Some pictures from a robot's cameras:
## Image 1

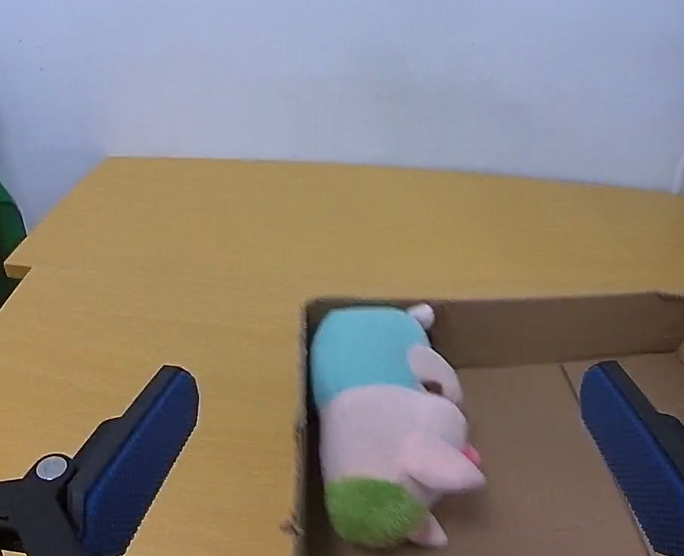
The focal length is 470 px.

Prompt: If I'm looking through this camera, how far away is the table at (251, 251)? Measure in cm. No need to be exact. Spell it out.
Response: Sixty centimetres

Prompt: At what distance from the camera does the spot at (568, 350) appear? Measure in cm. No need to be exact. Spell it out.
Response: Forty-four centimetres

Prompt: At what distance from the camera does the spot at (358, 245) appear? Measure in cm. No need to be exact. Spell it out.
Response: Sixty-three centimetres

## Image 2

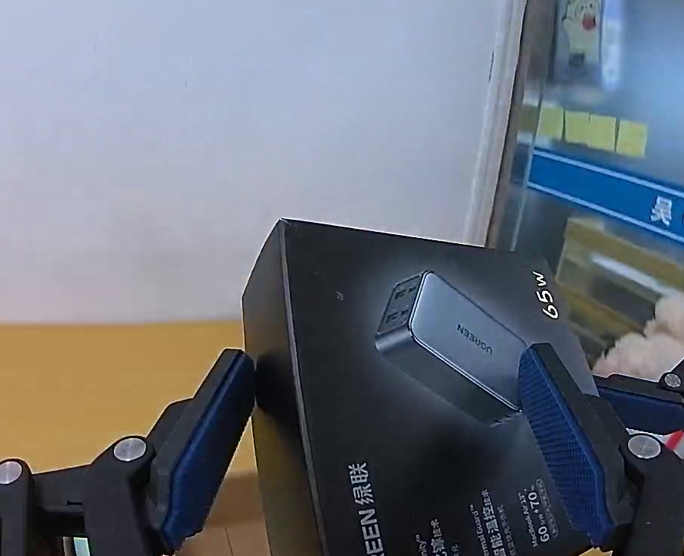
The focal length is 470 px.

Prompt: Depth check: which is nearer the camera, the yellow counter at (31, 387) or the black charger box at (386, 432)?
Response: The black charger box

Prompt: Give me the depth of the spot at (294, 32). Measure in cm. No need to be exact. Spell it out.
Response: Eighty-one centimetres

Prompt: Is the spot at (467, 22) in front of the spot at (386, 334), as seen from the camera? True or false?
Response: False

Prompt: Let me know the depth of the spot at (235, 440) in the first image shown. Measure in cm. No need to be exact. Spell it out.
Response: Thirty-seven centimetres

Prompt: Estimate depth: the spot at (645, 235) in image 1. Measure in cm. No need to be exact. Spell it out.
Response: Seventy-two centimetres

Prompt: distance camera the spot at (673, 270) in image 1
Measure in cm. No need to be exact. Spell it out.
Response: Sixty-three centimetres

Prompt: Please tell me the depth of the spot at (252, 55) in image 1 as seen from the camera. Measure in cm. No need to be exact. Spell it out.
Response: Seventy-six centimetres

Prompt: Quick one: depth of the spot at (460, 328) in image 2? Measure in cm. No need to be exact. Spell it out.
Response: Eleven centimetres

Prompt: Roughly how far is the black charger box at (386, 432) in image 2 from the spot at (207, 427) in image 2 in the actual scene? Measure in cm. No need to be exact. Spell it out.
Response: Four centimetres

